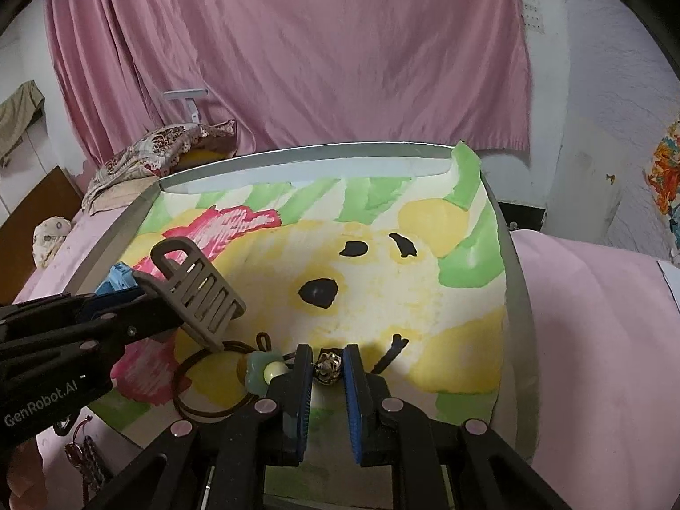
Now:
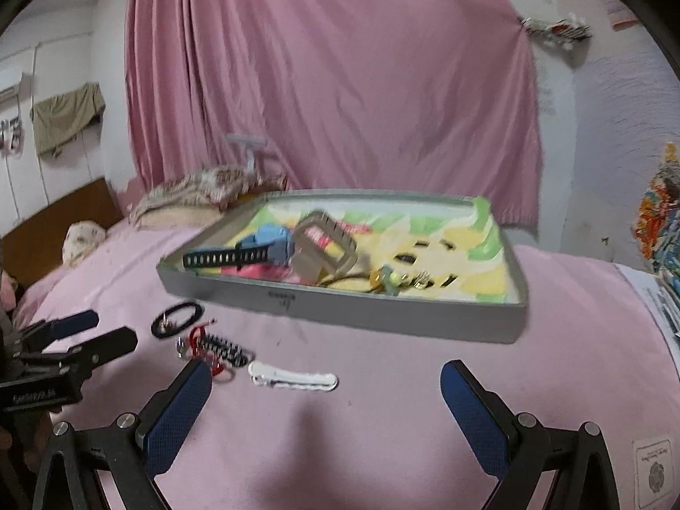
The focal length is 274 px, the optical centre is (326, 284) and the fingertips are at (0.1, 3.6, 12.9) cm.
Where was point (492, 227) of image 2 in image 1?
[485, 209]
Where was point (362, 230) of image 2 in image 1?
[267, 218]
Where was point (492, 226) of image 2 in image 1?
[485, 207]
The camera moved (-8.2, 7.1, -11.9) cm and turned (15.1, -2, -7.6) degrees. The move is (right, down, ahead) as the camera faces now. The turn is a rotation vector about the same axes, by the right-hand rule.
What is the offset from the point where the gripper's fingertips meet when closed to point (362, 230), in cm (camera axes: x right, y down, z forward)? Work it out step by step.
Match in image 1: (267, 218)
Lens distortion: small
Without the rotation = (267, 218) rotated by (-15.1, 2, 7.6) degrees = (283, 285)
Shift in x = 283 − 362 = -79 px
Pixels from centre = 283 − 326 = -43 px
Depth = (focal length × move right − pixels from centre × move ahead) / shift = (274 × (-8.2) − (-43) × (-11.9)) / (-79) = (-2246.8 − 511.7) / (-79) = -2758.5 / (-79) = 34.9 cm
Right of the camera ≈ 4.6 cm
Down from the camera ≈ -7.1 cm
From the fingertips = (right, down, depth) − fingertips = (4.6, -7.1, 34.9) − (0.1, 3.6, 12.9) = (4.5, -10.7, 22.0) cm
Would the fingertips close on that exact spot? no
